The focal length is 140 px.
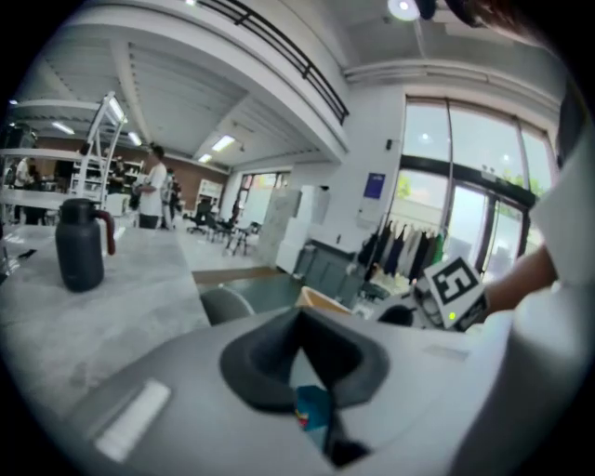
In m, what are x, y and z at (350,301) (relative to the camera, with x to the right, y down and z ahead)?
(0.724, 0.879, 1.792)

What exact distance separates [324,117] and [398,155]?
1.376 meters

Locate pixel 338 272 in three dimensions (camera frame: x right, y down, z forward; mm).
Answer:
(596, 500, 1972)

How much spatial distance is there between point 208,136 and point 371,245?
413.5 cm

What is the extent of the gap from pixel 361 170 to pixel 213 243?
3.934 meters

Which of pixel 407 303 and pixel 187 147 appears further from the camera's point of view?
pixel 187 147

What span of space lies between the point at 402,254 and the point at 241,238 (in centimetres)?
322.1

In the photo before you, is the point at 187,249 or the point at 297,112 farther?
the point at 187,249

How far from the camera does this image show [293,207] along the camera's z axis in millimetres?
2671

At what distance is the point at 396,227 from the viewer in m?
1.807

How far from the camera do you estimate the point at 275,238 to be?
9.561 feet

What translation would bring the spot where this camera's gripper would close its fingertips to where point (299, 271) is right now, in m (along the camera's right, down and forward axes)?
(0.022, 0.525, 2.283)

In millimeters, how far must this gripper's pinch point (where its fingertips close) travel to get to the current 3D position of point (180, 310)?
361

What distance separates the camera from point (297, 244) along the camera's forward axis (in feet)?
8.083

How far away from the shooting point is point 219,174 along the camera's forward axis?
526.9cm

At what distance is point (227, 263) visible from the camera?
2654 millimetres

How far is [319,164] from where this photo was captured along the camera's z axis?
288.7 cm

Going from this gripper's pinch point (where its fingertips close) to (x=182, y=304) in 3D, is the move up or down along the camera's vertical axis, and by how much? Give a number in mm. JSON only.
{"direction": "down", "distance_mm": 119}

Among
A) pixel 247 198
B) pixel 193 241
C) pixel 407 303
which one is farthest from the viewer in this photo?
pixel 247 198

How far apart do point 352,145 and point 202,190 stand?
547.8 centimetres

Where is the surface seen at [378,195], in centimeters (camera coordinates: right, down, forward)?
(133.2, -71.3, 207.3)

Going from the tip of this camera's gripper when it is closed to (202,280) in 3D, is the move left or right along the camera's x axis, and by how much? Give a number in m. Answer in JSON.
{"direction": "left", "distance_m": 1.349}

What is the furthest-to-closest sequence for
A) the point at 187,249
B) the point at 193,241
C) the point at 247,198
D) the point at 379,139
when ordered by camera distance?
the point at 247,198 > the point at 193,241 > the point at 187,249 > the point at 379,139

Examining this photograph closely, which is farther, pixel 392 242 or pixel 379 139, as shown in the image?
pixel 379 139

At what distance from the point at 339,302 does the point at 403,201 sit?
2.011 meters

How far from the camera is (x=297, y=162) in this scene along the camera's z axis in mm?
3273

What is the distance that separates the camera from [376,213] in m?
2.083
